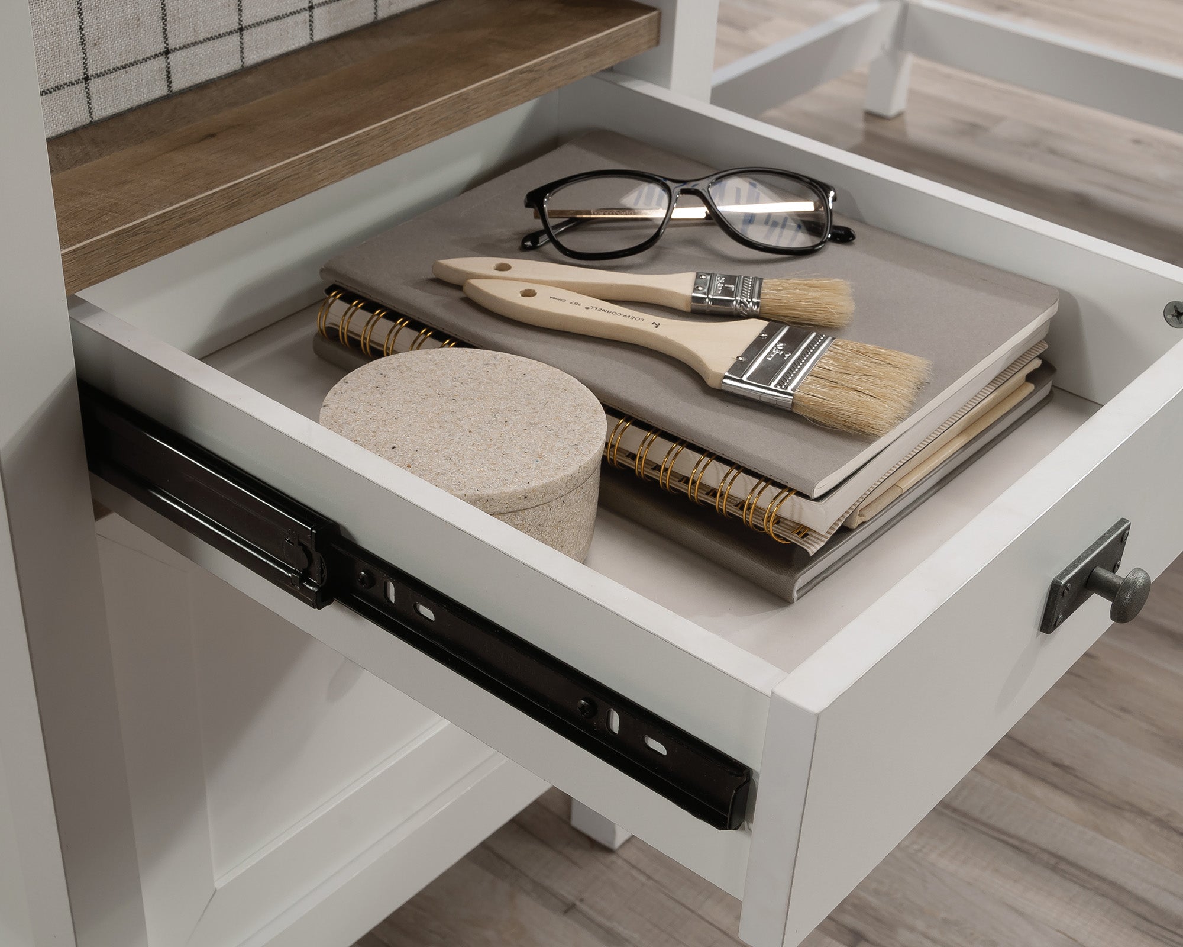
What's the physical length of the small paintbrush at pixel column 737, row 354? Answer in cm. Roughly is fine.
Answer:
around 19 cm
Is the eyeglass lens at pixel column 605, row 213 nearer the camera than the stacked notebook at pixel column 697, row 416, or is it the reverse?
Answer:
Closer: the stacked notebook
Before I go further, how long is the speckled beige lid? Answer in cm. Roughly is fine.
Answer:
Best guess, 11 cm.
